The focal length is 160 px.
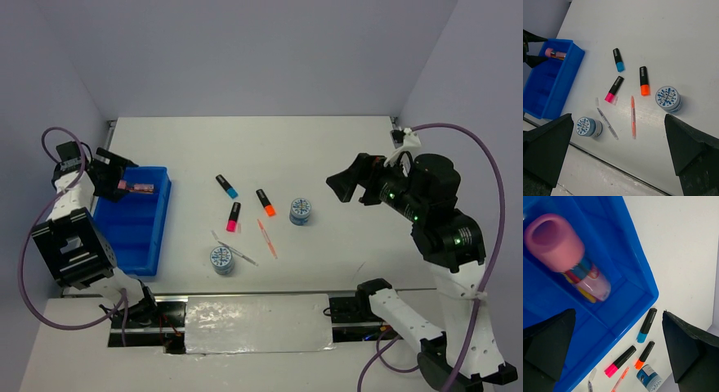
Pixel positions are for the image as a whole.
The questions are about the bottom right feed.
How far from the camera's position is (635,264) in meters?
0.20

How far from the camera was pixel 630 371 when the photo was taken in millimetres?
532

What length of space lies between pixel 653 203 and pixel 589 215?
13.0 cm

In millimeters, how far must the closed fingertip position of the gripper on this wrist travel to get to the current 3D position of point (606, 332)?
97

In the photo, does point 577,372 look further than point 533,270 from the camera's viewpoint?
Yes

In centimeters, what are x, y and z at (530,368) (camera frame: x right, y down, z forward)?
(-4.6, 3.8, 8.1)

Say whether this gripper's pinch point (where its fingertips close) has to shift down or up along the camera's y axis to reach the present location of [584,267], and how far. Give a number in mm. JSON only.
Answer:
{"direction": "up", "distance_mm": 48}

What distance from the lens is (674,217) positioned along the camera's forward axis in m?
0.31

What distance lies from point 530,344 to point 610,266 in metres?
0.20

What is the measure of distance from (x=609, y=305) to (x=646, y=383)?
42.6cm

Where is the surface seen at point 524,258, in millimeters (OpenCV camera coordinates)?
(-109, -40, 182)

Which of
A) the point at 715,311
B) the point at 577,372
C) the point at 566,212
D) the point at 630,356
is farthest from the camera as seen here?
the point at 715,311

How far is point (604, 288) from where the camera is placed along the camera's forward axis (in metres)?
0.22

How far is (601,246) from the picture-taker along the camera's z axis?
0.763 feet

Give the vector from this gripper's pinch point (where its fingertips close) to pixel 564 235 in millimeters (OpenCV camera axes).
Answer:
(-51, -74, 4)

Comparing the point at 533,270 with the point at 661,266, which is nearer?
the point at 533,270

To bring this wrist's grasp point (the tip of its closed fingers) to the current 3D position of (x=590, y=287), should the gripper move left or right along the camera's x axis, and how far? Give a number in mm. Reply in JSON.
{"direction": "left", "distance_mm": 35}

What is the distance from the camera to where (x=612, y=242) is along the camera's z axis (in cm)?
19.6

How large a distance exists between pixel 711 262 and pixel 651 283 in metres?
0.40

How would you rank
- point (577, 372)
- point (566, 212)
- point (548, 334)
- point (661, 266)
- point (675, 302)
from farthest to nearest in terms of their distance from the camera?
point (675, 302)
point (661, 266)
point (577, 372)
point (566, 212)
point (548, 334)

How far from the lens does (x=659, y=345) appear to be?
58.2 cm

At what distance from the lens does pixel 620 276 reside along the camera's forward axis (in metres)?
0.29

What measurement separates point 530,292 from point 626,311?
132 mm

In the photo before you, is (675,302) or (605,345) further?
(675,302)

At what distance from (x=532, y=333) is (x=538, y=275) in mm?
134

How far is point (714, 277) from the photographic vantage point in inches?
23.50

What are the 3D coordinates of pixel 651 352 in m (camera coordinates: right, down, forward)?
(0.110, 0.207, 0.566)
